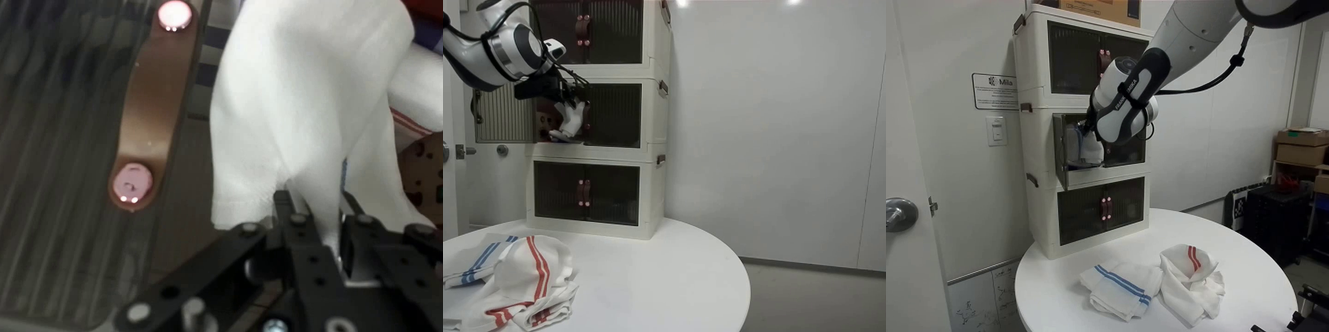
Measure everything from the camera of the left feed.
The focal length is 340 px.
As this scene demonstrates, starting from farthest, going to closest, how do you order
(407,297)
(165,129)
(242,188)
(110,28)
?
(110,28)
(242,188)
(165,129)
(407,297)

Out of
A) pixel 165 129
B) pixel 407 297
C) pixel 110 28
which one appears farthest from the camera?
pixel 110 28

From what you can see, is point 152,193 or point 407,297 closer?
point 407,297

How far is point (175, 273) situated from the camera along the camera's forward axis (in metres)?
0.098

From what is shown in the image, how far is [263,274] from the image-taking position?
4.73 inches

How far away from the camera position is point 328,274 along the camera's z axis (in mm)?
90

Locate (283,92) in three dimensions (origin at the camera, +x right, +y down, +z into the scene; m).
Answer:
(0.027, -0.033, 0.147)

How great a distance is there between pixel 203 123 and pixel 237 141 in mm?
276

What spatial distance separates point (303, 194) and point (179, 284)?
0.075 m

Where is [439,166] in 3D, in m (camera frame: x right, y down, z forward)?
(0.180, 0.000, 0.266)

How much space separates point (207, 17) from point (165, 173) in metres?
0.080

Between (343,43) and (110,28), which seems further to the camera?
(110,28)

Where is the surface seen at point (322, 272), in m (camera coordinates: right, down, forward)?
(0.028, 0.029, 0.090)

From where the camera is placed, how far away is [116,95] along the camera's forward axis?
0.330m

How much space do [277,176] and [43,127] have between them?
0.262 meters

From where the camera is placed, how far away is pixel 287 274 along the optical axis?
10.7 centimetres

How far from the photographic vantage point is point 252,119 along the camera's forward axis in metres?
0.157

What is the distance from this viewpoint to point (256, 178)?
160 mm

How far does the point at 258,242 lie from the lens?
0.114 metres

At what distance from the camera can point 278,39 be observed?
146mm

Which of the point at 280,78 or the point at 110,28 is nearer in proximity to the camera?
the point at 280,78

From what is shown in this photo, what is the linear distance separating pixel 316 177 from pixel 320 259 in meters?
0.054

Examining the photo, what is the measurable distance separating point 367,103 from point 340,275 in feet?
0.307
